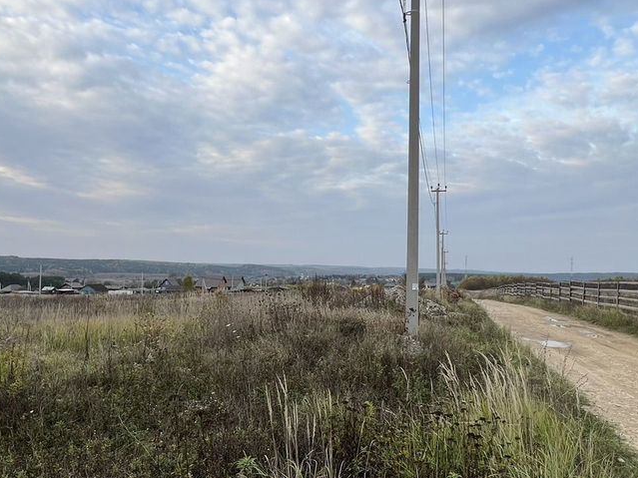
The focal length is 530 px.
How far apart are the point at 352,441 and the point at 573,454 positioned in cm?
163

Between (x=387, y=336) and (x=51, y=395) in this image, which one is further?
(x=387, y=336)

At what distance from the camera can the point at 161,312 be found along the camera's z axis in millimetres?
13862

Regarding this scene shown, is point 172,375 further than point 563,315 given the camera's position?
No

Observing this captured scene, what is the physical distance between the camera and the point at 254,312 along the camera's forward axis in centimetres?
1212

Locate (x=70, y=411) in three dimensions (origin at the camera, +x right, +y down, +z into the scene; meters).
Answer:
(-2.96, 2.07, 6.28)

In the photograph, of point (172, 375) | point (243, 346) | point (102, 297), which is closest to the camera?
point (172, 375)

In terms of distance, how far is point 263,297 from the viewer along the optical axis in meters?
15.1

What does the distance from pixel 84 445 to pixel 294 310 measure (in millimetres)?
7491

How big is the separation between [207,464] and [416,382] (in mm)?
3546

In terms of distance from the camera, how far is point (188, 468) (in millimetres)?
3922

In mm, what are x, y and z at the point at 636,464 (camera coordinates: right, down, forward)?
(2890, 2066, 4752)

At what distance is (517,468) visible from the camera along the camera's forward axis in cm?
342

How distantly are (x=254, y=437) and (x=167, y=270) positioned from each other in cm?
6065

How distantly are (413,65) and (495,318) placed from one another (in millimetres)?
14159

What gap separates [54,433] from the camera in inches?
219

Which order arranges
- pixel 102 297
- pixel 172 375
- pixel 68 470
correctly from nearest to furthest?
pixel 68 470
pixel 172 375
pixel 102 297

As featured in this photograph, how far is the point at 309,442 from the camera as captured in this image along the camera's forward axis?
4.02 m

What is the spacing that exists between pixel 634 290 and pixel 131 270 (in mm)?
60926

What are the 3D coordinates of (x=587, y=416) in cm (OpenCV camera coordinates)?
(316, 211, 616)

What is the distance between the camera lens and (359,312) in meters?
13.3

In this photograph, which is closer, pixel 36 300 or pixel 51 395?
pixel 51 395

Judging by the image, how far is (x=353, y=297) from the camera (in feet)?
55.8
